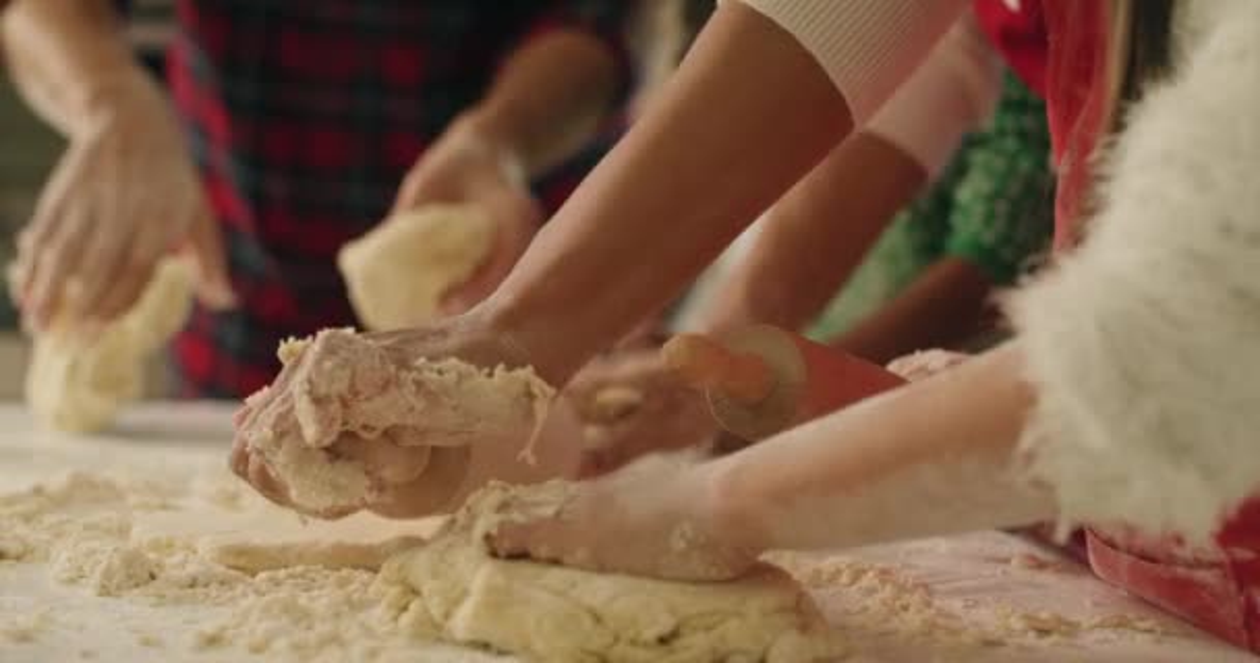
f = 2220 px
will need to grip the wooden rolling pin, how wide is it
roughly 0.06 m
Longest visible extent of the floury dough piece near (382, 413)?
roughly 0.16 m
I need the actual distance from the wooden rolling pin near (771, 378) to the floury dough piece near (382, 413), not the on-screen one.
roughly 0.22 m
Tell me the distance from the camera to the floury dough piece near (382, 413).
roughly 1.18 m
